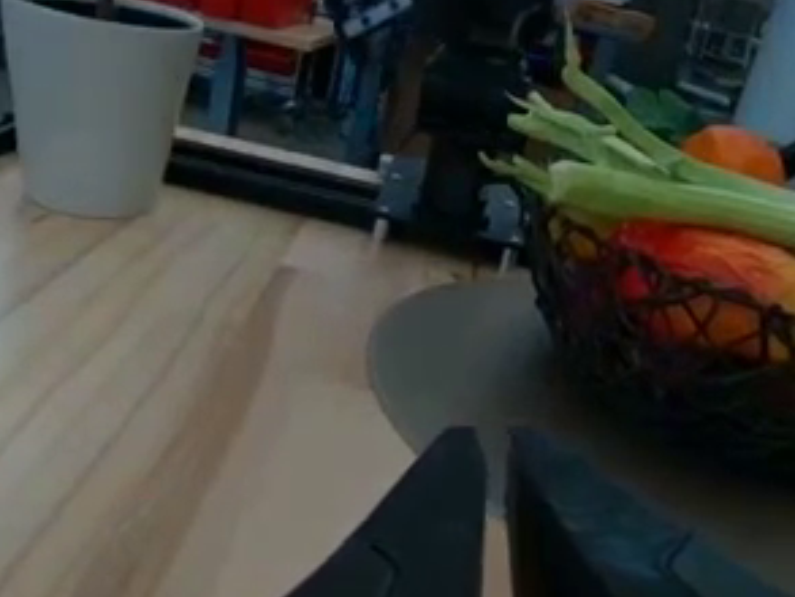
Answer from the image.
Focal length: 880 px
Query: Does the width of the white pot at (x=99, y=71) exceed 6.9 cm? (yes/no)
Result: Yes
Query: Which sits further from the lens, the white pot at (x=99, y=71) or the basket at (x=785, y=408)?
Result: white pot
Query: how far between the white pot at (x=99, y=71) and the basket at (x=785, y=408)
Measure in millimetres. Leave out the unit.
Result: 462
